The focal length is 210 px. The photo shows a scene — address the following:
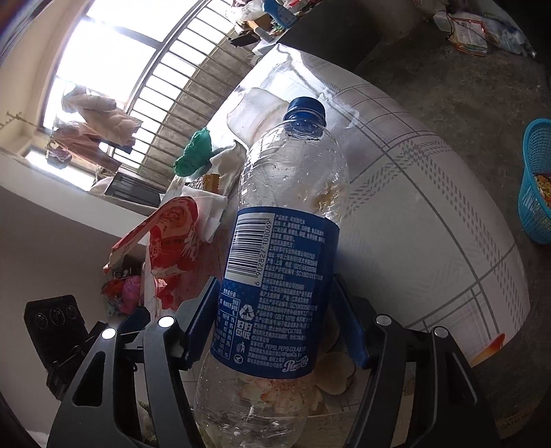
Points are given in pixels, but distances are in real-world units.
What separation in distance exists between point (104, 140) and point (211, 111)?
1.207 meters

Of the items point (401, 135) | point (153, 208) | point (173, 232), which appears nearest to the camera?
point (401, 135)

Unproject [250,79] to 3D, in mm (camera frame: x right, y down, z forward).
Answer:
(-52, -328, 383)

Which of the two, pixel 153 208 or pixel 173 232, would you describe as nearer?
pixel 173 232

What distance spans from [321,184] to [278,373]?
0.296 ft

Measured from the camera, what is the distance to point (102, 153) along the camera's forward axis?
138.4 centimetres

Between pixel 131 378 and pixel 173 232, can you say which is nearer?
pixel 131 378

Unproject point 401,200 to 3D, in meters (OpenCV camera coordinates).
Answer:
(0.075, -0.016, 0.108)

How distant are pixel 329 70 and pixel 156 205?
69.36 inches

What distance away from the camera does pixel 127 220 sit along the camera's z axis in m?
1.271

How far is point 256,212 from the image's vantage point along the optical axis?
93 mm

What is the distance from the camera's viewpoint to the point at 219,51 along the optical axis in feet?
5.066

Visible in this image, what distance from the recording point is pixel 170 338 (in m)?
0.065

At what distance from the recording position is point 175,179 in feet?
1.826

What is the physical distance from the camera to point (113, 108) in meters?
1.202

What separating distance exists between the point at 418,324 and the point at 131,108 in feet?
8.535

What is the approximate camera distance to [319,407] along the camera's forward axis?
0.100 metres
